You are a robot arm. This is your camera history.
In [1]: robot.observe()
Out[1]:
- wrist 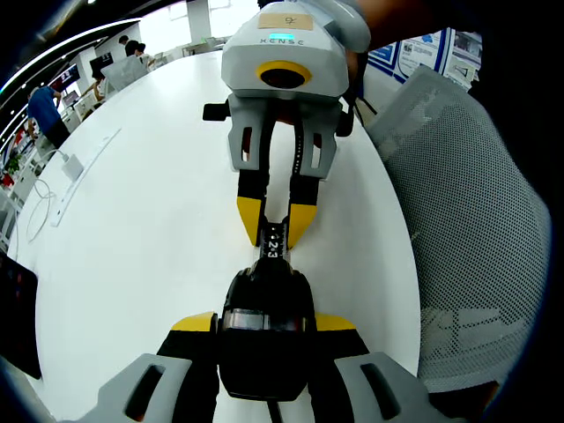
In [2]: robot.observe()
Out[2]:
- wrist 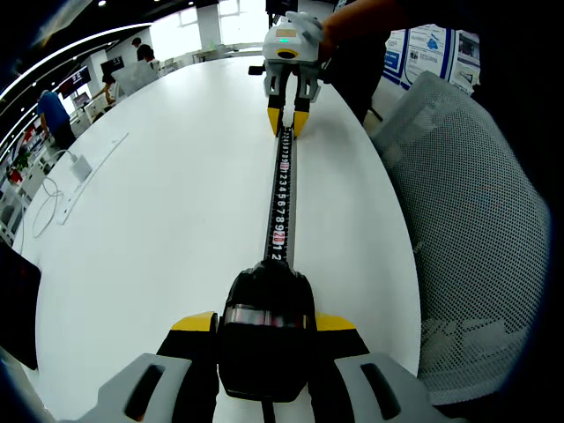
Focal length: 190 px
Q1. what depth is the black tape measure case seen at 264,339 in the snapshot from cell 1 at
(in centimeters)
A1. 6.8 centimeters

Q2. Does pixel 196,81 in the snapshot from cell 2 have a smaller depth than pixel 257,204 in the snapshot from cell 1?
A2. no

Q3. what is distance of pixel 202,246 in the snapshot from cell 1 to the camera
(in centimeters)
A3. 17.6 centimeters

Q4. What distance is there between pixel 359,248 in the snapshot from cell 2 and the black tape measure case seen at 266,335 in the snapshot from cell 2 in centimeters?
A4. 14.5 centimeters

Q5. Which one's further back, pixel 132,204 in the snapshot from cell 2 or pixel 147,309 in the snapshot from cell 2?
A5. pixel 132,204 in the snapshot from cell 2

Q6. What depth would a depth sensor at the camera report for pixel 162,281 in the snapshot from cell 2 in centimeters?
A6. 16.0 centimeters

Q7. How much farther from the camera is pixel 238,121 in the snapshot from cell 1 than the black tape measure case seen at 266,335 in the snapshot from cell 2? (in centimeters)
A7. 5.9 centimeters

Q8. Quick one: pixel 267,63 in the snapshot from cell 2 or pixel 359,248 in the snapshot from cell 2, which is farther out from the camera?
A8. pixel 267,63 in the snapshot from cell 2

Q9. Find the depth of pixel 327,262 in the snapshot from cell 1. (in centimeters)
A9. 16.9 centimeters

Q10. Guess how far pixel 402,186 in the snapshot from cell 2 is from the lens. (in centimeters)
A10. 24.6 centimeters

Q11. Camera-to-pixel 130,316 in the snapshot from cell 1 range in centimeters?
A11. 13.3 centimeters

